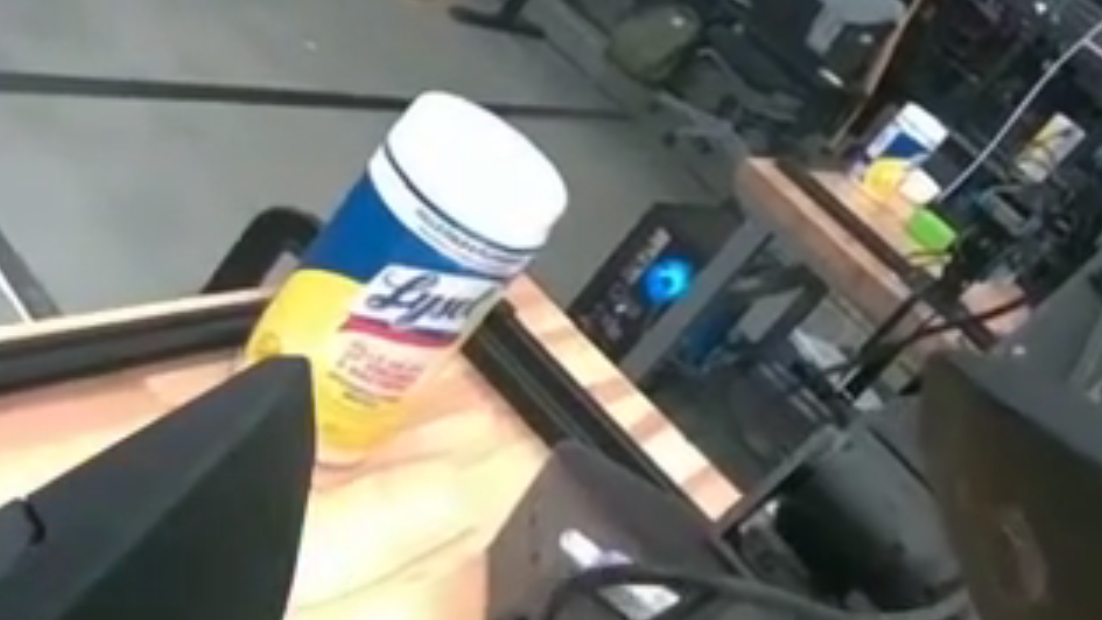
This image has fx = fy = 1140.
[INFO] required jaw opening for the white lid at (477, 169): 0.10 meters
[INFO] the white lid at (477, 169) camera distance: 0.63 meters
